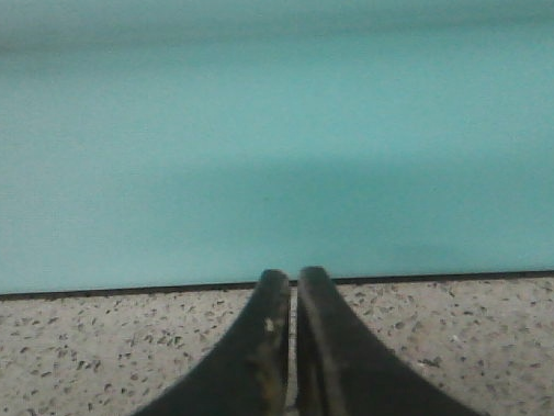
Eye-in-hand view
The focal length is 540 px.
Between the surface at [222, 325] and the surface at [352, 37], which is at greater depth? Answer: surface at [222, 325]
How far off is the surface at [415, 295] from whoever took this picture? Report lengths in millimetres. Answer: 175
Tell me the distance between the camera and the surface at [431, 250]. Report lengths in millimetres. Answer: 166
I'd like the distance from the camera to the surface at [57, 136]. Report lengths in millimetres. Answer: 139
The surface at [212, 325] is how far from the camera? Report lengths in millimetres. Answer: 173
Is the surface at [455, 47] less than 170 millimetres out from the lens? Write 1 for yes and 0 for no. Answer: 1
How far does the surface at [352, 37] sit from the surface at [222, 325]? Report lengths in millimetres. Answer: 99
